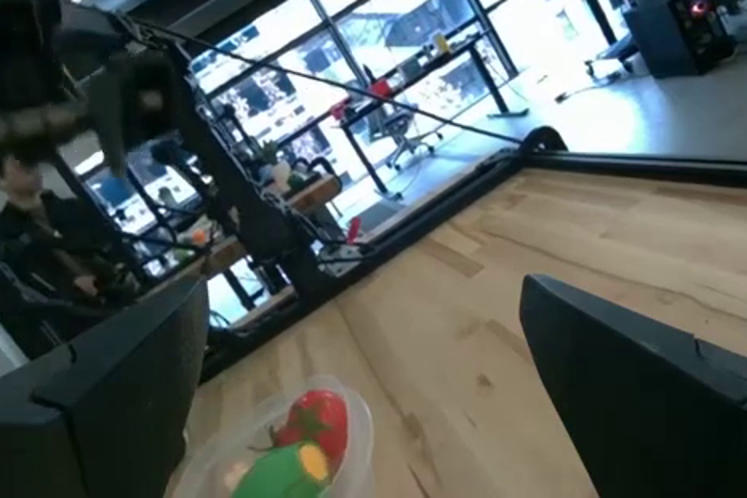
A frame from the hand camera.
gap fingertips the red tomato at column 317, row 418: 33.3 cm
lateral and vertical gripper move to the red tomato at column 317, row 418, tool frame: left 2.1 cm, down 24.2 cm
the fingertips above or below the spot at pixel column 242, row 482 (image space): above
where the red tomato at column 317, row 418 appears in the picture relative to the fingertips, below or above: below
